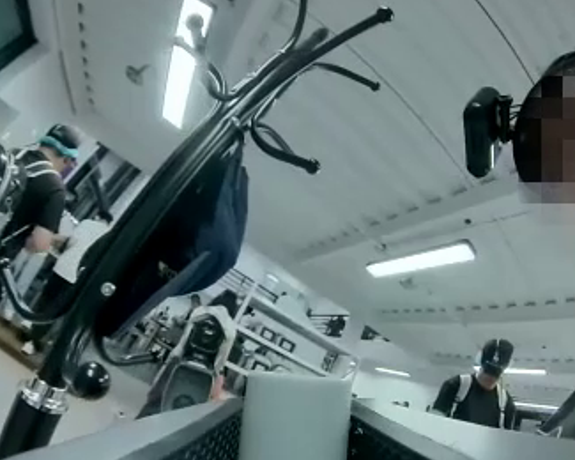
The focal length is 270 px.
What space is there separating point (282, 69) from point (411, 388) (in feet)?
17.234

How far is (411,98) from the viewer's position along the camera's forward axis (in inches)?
62.34

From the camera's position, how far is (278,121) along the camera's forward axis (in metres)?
2.242

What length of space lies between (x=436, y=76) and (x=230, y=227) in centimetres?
172.7

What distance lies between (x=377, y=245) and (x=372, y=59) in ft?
5.872

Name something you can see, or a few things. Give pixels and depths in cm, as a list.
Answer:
- umbrella (202, 236): 27.8 cm

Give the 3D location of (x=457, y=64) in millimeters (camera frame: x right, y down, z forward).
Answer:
(956, -976, 1284)

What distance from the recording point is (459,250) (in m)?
1.899

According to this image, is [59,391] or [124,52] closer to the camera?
[59,391]

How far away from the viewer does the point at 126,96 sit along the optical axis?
8.759 feet

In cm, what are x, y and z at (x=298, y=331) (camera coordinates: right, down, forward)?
(14.1, 134.3, 335.4)

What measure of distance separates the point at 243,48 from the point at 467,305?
3678 mm

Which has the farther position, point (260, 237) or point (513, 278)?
point (260, 237)

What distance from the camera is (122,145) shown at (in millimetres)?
3344

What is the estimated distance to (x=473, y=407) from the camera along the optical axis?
1.121 meters

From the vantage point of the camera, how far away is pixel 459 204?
1.910 meters

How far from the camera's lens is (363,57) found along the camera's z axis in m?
1.521

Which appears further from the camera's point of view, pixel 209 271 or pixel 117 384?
pixel 117 384
